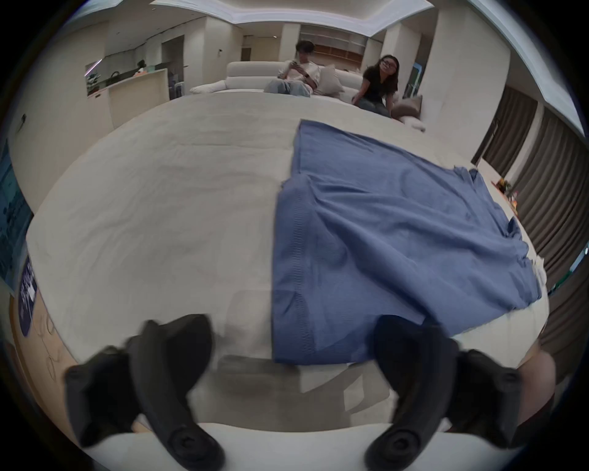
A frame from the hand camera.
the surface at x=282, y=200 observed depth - 6 inches.
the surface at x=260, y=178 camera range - 7 inches.
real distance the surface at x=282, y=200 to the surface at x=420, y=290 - 6 inches.
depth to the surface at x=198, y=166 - 7 inches.
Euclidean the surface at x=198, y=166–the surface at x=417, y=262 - 10 inches.
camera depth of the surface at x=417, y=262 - 5 inches.
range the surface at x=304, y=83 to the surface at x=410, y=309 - 87 inches.
